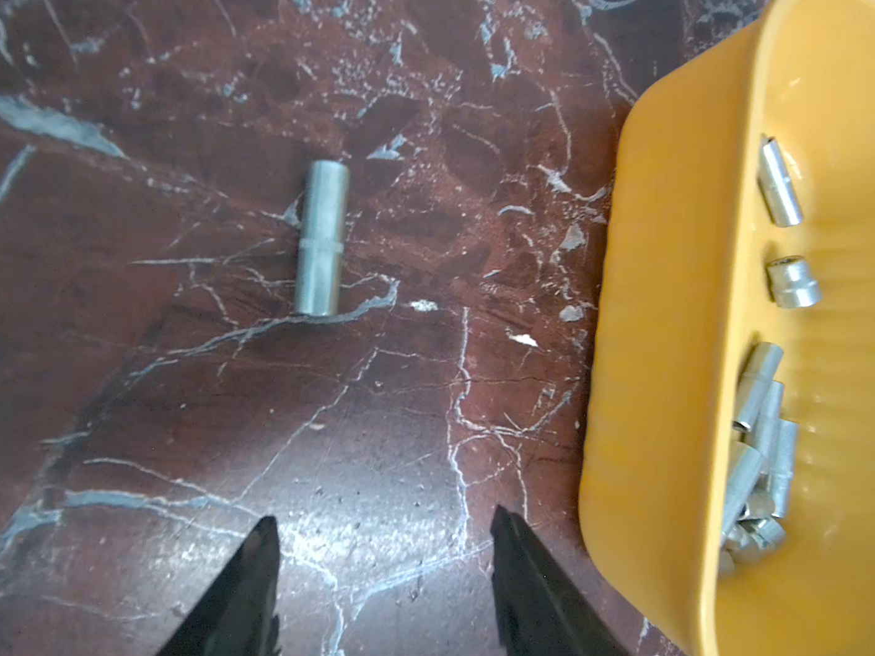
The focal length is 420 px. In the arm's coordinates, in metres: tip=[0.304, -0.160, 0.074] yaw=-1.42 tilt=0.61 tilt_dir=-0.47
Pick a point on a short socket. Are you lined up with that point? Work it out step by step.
Short socket: pixel (792, 283)
Spot straight below the gripper: (326, 447)
Offset right in the picture ≈ 0.248 m
Offset up in the picture ≈ 0.057 m
Picture right, in the arm's axes = (cos(yaw), sin(yaw)) = (cos(-1.42), sin(-1.42)) = (0.150, -0.989)
Picture up, in the arm's axes = (-sin(yaw), cos(yaw)) = (0.989, 0.150)
Move = offset right · picture right + offset up · picture up = 0.248 · (0.150, -0.989) + 0.057 · (0.989, 0.150) = (0.094, -0.237) m
New position = tip + move = (0.304, -0.160) + (0.094, -0.237) = (0.398, -0.397) m
Distance to move = √(0.094² + (-0.237)²) = 0.255 m
Lined up (within 0.02 m)? 0.255 ≥ 0.02, so no
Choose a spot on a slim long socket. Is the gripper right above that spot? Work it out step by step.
Slim long socket: pixel (763, 363)
Spot straight below the gripper: (326, 447)
Offset right in the picture ≈ 0.230 m
Offset up in the picture ≈ 0.019 m
Picture right, in the arm's axes = (cos(yaw), sin(yaw)) = (cos(-1.42), sin(-1.42)) = (0.150, -0.989)
Picture up, in the arm's axes = (-sin(yaw), cos(yaw)) = (0.989, 0.150)
Move = offset right · picture right + offset up · picture up = 0.230 · (0.150, -0.989) + 0.019 · (0.989, 0.150) = (0.053, -0.225) m
New position = tip + move = (0.304, -0.160) + (0.053, -0.225) = (0.357, -0.385) m
Distance to move = √(0.053² + (-0.225)²) = 0.231 m
Lined up (within 0.02 m)? 0.231 ≥ 0.02, so no
